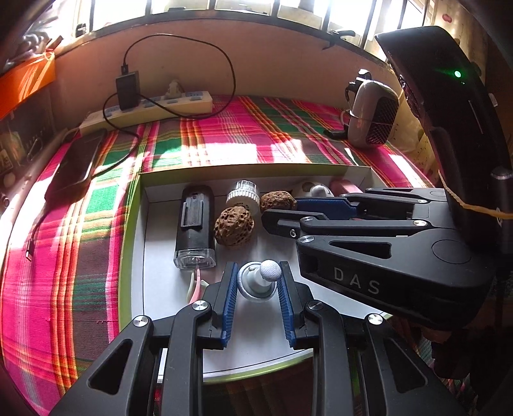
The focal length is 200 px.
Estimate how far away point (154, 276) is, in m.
0.123
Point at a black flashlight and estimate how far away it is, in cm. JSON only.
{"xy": [194, 224], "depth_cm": 12.9}
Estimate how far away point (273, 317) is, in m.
0.120
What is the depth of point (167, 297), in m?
0.116
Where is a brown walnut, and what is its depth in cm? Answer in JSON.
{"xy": [277, 201], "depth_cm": 15.1}
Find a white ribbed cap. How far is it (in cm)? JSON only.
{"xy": [242, 194], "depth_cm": 14.8}
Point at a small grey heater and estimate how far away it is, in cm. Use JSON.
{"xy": [372, 115], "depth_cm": 25.3}
